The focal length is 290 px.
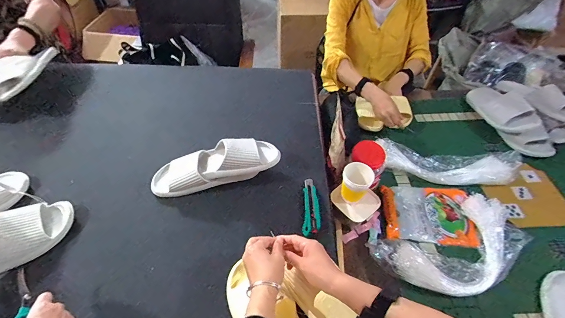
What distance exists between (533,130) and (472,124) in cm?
16.6

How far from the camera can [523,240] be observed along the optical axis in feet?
2.18

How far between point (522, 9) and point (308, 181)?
7.582 ft

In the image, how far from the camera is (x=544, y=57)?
1259mm

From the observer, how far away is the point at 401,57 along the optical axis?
1163mm

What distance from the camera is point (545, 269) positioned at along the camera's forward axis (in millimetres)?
708

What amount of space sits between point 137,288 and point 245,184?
1.020 ft

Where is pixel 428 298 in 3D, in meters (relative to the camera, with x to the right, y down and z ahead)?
(0.329, 0.313, 0.659)

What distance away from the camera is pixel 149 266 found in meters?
0.61

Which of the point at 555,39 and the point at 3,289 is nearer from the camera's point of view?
the point at 3,289

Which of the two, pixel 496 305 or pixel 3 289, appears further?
pixel 496 305

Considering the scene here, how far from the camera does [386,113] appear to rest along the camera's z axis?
942mm

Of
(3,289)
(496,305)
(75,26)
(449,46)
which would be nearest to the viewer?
(3,289)

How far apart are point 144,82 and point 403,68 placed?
0.97 metres

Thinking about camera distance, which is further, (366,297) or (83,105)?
(83,105)

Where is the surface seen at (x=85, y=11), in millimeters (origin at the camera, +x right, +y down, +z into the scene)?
(-1393, -1046, 2076)

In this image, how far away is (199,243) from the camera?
652mm

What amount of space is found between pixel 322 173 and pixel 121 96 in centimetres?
73.3

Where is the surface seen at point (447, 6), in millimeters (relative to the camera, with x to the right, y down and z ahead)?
(1289, -1194, 2289)

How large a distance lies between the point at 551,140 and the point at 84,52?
267.1 cm

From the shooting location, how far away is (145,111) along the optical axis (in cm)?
98.4

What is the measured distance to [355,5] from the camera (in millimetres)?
1057

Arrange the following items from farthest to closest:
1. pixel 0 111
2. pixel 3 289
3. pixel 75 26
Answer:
pixel 75 26 > pixel 0 111 > pixel 3 289
